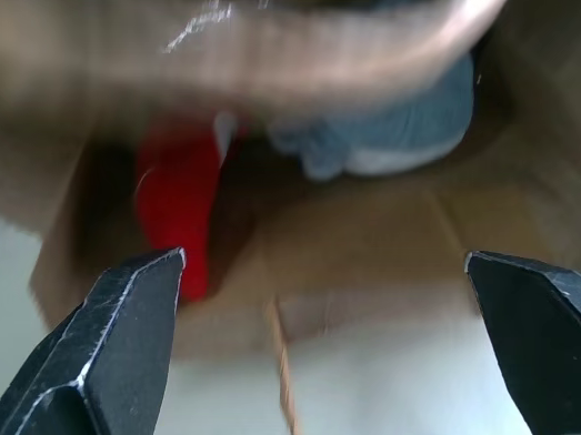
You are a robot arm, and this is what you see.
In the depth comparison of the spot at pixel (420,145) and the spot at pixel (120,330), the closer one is the spot at pixel (120,330).
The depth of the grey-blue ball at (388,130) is 17.6 cm.
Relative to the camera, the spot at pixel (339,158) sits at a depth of 17.9 cm.
